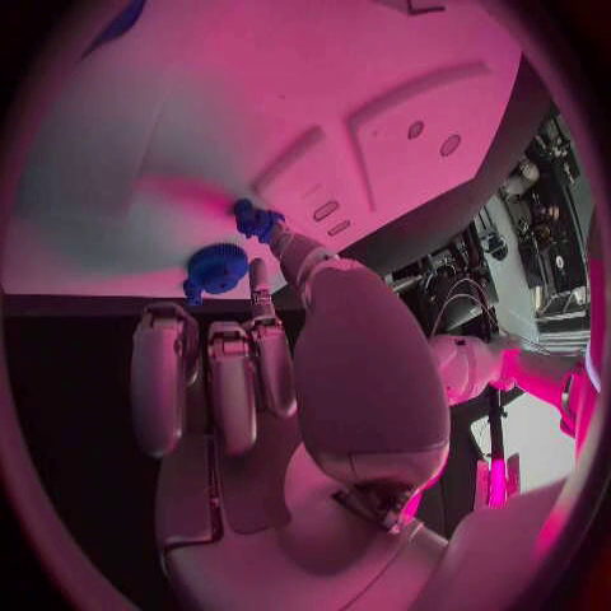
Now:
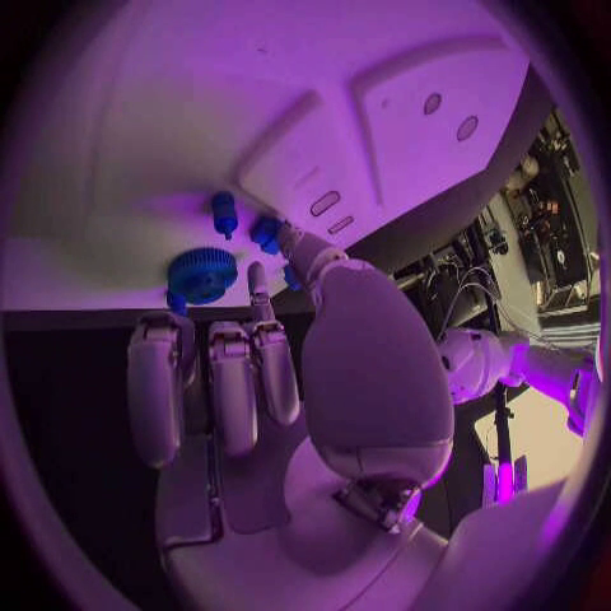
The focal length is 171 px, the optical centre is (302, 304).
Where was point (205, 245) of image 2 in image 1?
[223, 241]
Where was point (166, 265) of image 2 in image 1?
[187, 257]
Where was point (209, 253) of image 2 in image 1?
[226, 249]
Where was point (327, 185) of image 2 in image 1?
[328, 196]
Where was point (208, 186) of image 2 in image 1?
[231, 194]
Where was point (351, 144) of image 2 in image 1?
[348, 164]
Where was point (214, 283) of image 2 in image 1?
[230, 275]
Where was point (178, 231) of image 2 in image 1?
[202, 228]
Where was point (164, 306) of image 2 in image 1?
[182, 295]
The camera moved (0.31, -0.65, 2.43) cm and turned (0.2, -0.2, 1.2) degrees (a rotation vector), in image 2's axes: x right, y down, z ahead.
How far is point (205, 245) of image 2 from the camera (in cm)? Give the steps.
Same point in image 1: (223, 241)
Lens distortion: too large to triangulate
Depth ≈ 11.2 cm
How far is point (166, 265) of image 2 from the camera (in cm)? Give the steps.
Same point in image 1: (187, 257)
Lens distortion: too large to triangulate
Depth ≈ 10.8 cm
